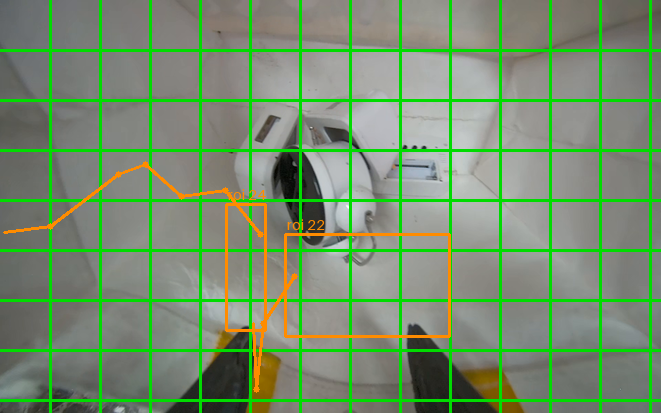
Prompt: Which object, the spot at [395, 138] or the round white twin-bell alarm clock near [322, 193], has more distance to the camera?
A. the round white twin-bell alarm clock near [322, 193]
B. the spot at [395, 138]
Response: B.

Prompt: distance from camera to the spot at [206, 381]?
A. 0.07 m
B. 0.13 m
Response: A.

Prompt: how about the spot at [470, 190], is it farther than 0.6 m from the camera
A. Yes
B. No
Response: B.

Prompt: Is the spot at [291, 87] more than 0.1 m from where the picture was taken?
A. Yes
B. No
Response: A.

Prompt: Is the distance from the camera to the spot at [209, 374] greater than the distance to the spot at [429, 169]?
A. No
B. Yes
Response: A.

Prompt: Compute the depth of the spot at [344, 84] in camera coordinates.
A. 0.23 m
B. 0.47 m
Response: A.

